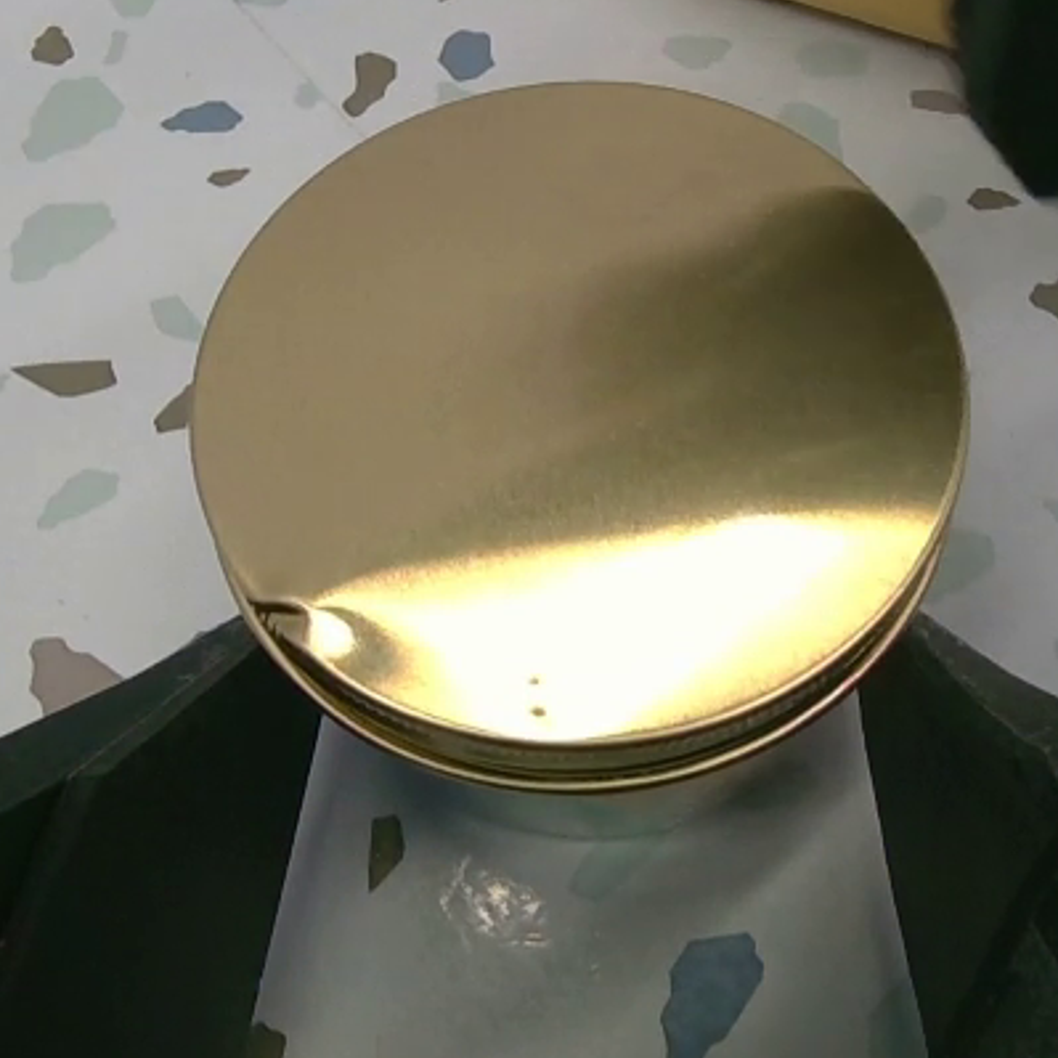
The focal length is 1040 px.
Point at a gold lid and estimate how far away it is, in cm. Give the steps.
Pixel: (582, 428)
Edge pixels: (192, 437), (963, 437)
Size in the image = 963 − 192 = 771 px
Actual size ≈ 7.7 cm
Distance from the camera = focal length × actual size / size in the image = 1040 × 7.7 / 771 = 10.4 cm
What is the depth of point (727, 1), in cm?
23.6
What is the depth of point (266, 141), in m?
0.21
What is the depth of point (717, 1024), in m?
0.14
